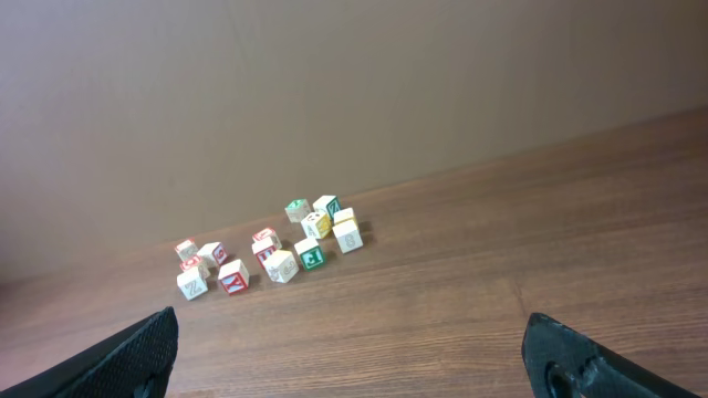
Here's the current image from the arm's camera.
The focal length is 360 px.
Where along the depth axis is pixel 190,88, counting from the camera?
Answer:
That's 59.5 centimeters.
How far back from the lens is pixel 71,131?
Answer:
It's roughly 65.2 centimeters from the lens.
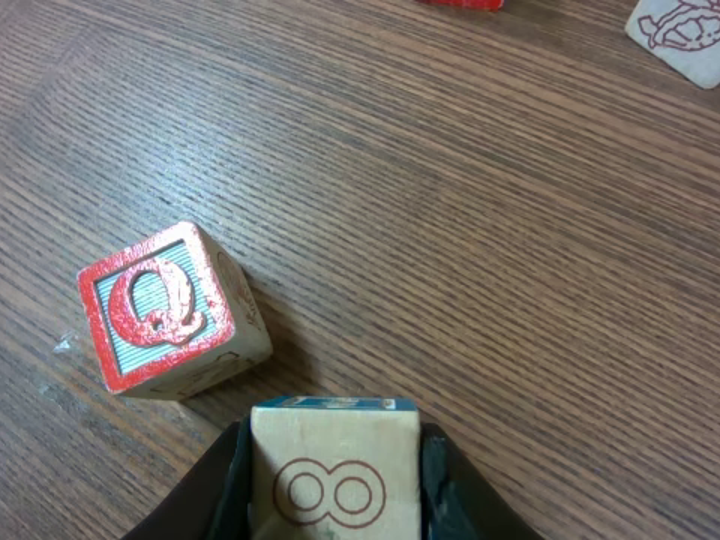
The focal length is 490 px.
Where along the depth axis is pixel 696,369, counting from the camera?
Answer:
That's 11.6 centimeters.
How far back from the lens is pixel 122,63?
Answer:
It's roughly 15.9 centimeters from the lens.
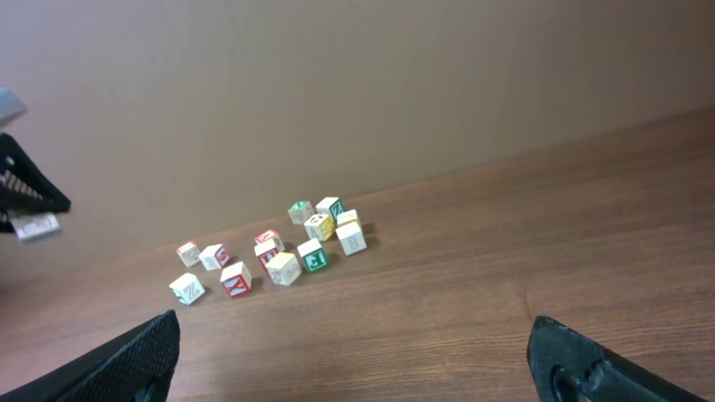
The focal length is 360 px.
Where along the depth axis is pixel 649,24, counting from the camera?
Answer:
That's 48.8 centimeters.
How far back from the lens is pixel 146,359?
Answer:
It's roughly 8.0 centimeters from the lens.
